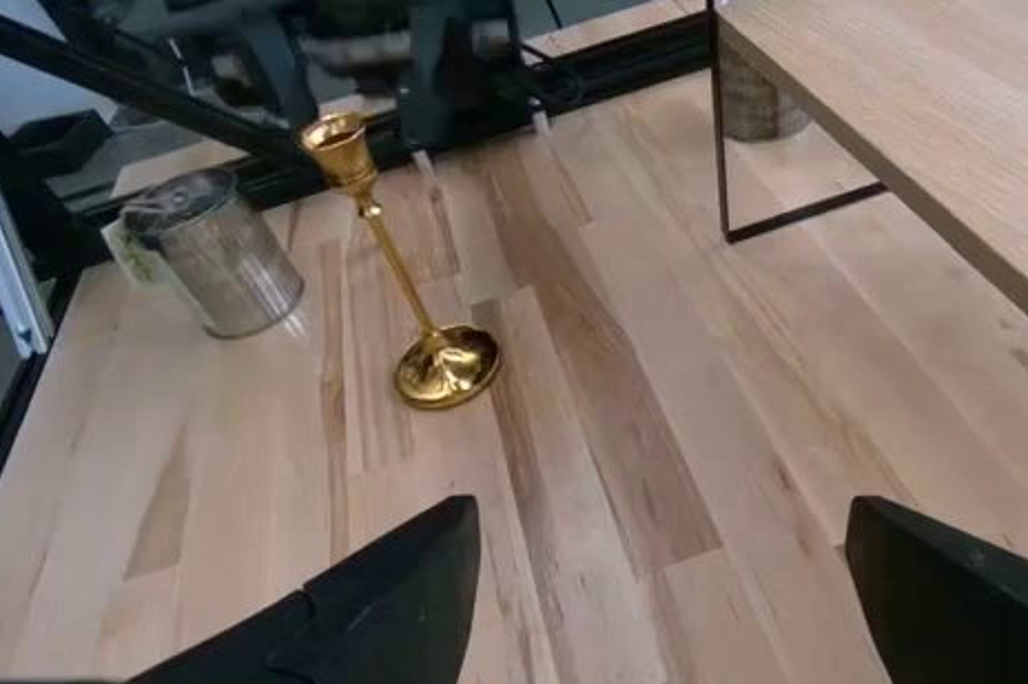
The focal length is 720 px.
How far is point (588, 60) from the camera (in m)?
0.68
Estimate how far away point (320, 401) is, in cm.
45.1
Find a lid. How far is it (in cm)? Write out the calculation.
Pixel: (180, 200)
Edge pixels: (125, 219), (236, 182)
Size in the image = √((236 − 125)² + (219 − 182)²) = 117 px
Physical size ≈ 7.5 cm
Depth = focal length × physical size ÷ size in the image = 720 × 7.5 ÷ 117 = 46.2 cm
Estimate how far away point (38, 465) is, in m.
0.46
